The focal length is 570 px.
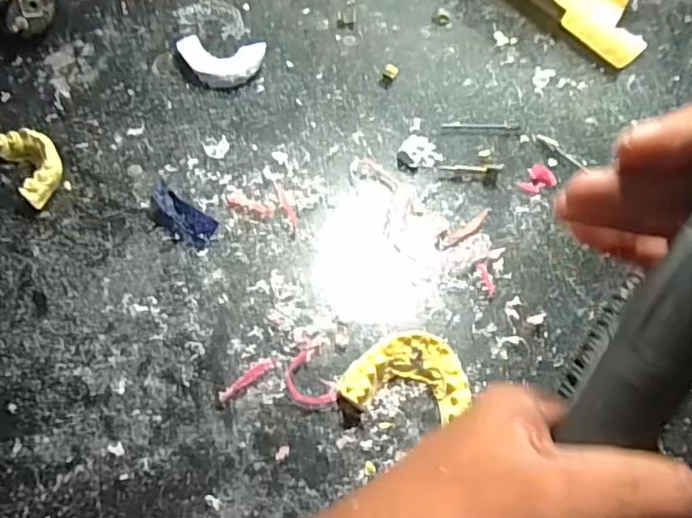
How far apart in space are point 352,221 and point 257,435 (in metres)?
0.13

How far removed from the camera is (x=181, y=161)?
33.5cm

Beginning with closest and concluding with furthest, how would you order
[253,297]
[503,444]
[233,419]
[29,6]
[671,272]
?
[671,272], [503,444], [233,419], [253,297], [29,6]

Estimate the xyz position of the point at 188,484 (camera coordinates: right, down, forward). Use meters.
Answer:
(-0.072, 0.102, 0.251)

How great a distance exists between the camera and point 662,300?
0.17m

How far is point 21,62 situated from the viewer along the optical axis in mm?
366

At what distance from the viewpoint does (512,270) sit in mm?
313

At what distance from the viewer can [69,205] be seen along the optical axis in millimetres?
318

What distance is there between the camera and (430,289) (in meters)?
0.31

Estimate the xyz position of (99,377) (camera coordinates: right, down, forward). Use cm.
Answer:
(-12.1, 5.8, 27.2)

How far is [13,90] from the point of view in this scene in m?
0.35

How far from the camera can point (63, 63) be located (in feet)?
1.21

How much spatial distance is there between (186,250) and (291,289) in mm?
62

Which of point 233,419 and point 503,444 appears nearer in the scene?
point 503,444

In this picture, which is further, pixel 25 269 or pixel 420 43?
pixel 420 43

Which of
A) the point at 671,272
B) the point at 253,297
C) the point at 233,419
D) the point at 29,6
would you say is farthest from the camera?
the point at 29,6

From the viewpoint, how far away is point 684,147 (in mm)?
161

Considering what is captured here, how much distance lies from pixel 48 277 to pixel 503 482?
247 millimetres

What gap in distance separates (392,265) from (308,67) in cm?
15.1

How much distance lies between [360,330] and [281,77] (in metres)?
0.18

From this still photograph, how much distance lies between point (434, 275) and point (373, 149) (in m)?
0.09

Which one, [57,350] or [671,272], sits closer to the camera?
[671,272]

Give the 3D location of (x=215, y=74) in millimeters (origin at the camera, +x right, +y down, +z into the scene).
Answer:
(-82, -114, 356)
